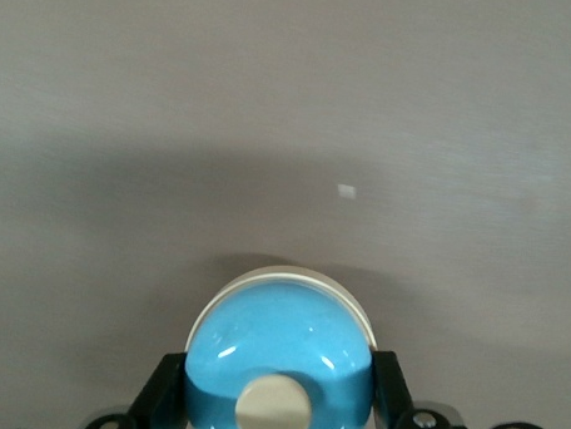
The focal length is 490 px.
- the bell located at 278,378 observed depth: 4.9 inches
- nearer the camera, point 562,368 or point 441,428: Point 441,428
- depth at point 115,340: 8.0 inches
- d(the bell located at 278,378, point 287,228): 3.1 inches
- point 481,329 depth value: 7.6 inches
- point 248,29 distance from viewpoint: 7.5 inches
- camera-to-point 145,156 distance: 7.7 inches
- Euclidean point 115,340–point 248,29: 5.4 inches
